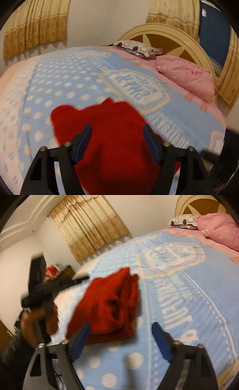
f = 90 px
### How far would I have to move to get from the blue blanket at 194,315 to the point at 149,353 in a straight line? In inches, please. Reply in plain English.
Approximately 3.7 inches.

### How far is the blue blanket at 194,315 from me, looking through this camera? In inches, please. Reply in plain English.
I'd say 4.4 inches.

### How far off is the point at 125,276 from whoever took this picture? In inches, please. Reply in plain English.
9.8 inches from the camera.

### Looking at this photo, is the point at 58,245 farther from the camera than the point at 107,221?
yep

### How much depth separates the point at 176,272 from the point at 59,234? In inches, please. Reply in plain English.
Estimated 59.4 inches.

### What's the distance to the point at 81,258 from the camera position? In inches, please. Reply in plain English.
Its depth is about 86.5 inches.

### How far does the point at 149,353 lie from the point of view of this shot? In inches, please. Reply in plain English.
Its depth is about 4.7 inches.

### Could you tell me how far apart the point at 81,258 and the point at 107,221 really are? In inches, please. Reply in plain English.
It comes to 47.0 inches.

